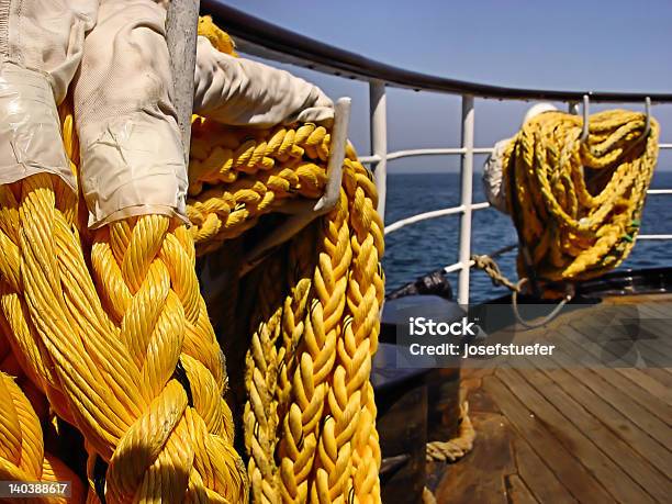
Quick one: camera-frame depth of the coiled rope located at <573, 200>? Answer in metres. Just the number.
4.35

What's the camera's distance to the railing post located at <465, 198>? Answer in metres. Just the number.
4.72

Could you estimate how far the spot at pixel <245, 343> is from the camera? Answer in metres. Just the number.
2.52

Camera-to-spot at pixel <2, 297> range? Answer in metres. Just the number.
1.92

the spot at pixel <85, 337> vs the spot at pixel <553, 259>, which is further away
spot at pixel <553, 259>

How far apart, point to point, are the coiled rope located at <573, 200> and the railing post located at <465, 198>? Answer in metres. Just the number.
0.56

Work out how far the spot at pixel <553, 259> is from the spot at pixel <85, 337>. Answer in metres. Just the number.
2.92

